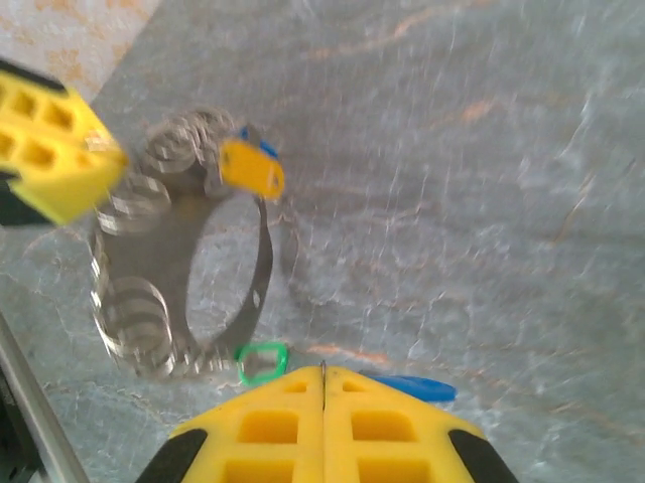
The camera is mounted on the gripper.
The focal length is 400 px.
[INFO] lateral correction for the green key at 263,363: left
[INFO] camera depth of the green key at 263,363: 254 millimetres
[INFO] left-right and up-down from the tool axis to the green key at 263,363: left by 41 millimetres, then down by 111 millimetres
